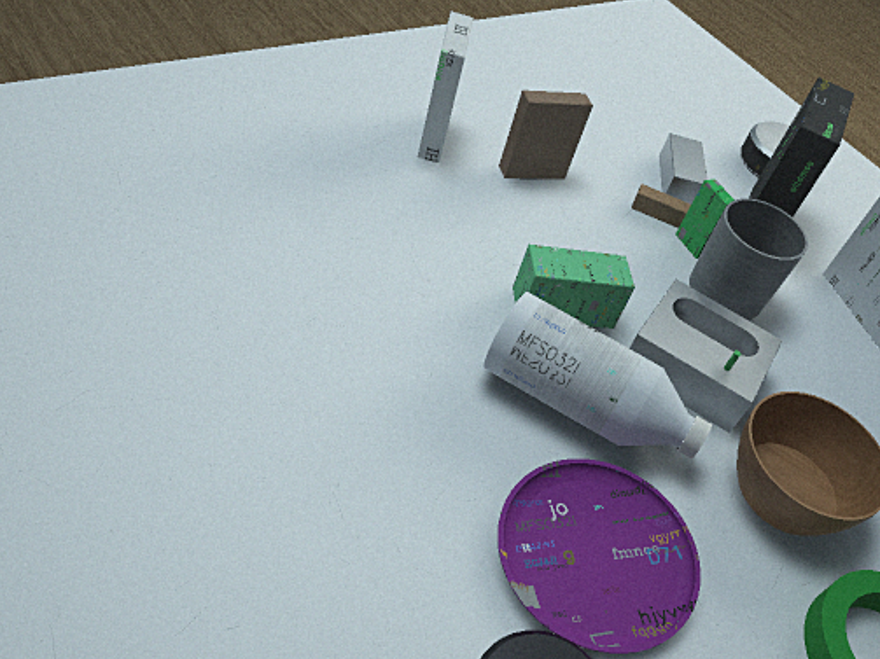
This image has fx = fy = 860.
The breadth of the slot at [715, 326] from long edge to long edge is 1.3 inches.
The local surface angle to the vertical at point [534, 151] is 0°.
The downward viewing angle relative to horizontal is 46°.
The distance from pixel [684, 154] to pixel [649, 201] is 3.4 inches.
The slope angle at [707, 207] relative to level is 90°.
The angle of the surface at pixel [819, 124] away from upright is 89°.
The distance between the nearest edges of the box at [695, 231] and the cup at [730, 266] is 0.3 inches.
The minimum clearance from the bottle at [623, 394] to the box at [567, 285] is 0.7 inches.
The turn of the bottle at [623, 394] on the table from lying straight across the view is 30°.
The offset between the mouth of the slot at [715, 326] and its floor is 0.8 inches.
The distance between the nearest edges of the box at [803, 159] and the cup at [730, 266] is 1.5 inches.
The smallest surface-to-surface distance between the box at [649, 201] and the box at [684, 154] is 0.7 inches.
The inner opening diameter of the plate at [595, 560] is 5.4 inches.
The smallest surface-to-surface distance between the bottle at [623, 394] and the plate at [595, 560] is 0.6 inches.
